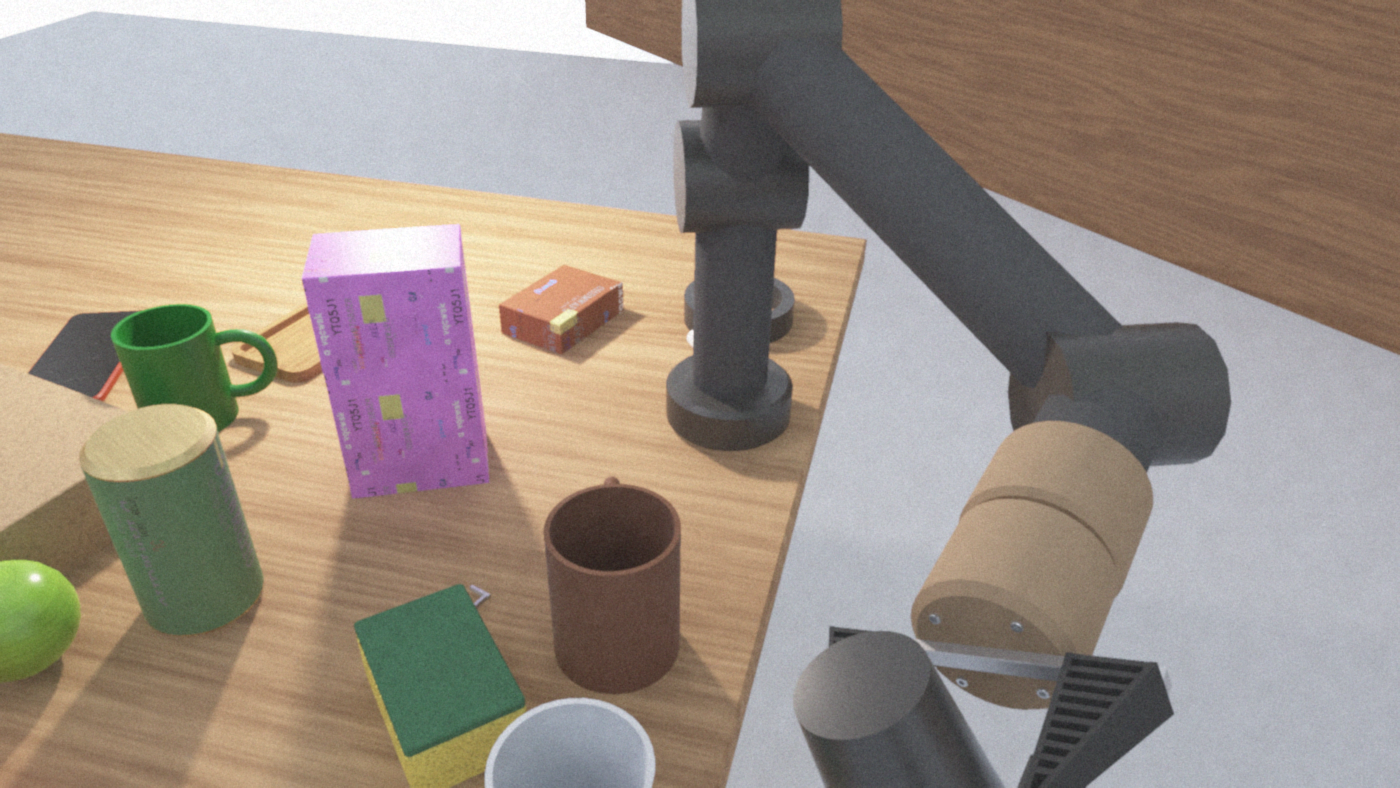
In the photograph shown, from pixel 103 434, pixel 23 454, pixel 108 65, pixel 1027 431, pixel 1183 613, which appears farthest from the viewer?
pixel 108 65

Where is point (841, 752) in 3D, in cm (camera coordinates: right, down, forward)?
(4.4, 11.0, 30.3)

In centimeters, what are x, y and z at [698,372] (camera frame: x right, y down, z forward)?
(-0.1, -1.6, 71.8)

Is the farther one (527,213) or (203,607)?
(527,213)

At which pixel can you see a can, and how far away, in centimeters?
(174, 517), 51.8 centimeters

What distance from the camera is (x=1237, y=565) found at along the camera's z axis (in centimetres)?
197.7

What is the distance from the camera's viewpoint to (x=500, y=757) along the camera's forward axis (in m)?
0.422

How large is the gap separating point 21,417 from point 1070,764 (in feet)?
2.184

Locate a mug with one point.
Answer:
[614, 608]

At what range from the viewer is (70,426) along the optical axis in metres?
0.642

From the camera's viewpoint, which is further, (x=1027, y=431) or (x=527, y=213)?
(x=527, y=213)

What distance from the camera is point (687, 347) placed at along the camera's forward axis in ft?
2.761

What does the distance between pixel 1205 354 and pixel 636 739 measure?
0.323 meters

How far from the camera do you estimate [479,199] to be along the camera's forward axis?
3.595ft

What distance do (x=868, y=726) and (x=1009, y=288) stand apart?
10.40 inches

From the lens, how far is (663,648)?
1.758 ft

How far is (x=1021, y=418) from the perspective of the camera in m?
0.516

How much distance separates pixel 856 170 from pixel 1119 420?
182mm

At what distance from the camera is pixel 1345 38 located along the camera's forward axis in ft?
8.299
